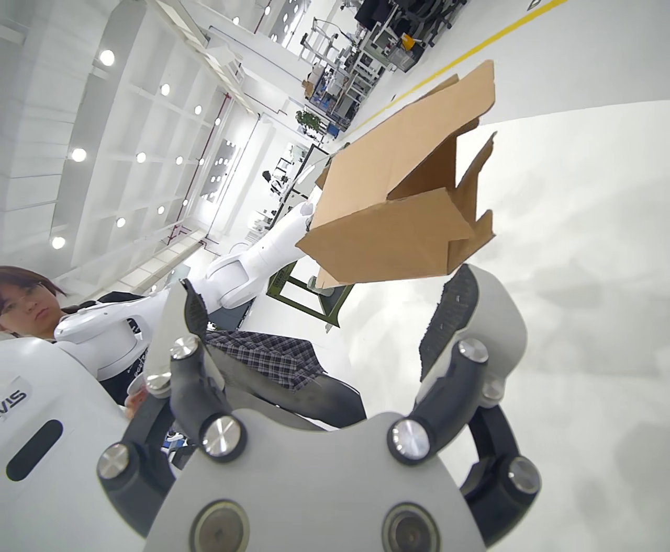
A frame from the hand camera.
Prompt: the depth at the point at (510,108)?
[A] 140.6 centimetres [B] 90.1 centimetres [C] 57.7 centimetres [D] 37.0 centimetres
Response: A

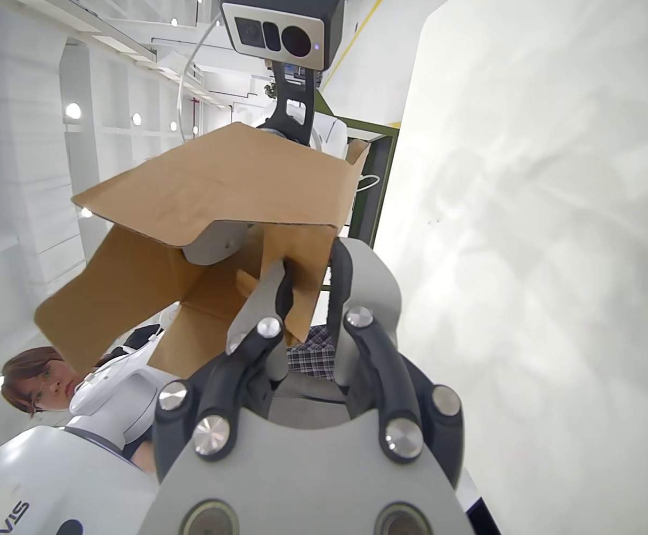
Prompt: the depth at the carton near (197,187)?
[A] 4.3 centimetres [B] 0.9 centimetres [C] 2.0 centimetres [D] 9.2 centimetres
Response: D

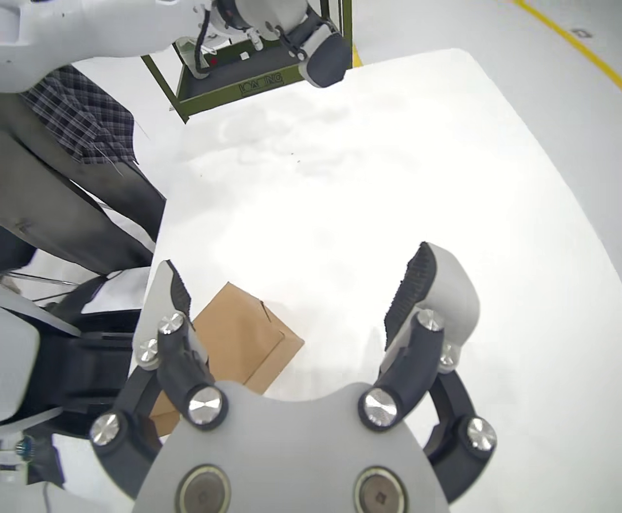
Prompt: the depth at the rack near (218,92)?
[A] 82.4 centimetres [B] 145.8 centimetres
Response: A

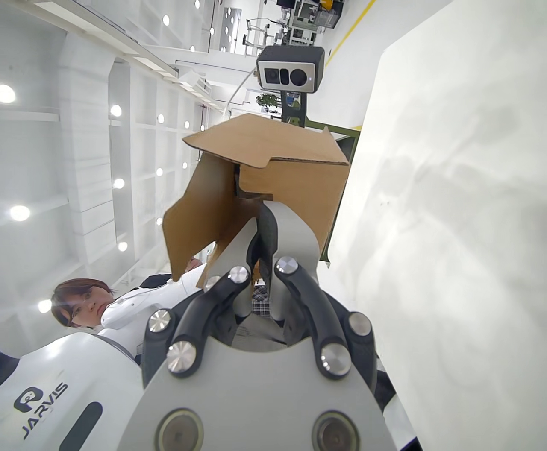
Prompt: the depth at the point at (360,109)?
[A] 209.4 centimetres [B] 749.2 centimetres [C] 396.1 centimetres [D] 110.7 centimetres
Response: A

